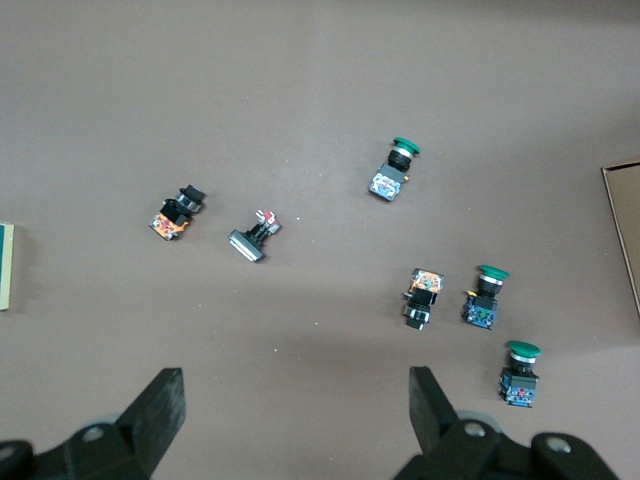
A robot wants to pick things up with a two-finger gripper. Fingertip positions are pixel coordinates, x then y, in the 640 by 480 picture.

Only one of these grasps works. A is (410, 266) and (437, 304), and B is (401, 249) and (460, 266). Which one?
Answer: A

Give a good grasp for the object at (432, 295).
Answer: [[400, 293], [439, 303]]

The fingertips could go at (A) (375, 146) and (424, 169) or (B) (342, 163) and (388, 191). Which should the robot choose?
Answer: A

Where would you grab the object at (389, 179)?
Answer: [[374, 161], [414, 182]]

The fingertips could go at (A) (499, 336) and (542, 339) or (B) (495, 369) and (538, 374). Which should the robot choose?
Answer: B

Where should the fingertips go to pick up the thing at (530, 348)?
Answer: [[492, 368], [540, 377]]

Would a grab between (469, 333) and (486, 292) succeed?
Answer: No

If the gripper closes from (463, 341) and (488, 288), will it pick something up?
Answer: No

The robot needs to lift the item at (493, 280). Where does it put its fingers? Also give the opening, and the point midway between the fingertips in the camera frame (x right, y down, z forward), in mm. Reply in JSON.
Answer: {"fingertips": [[460, 288], [500, 300]], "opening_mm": 55, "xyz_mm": [211, 71, 514]}

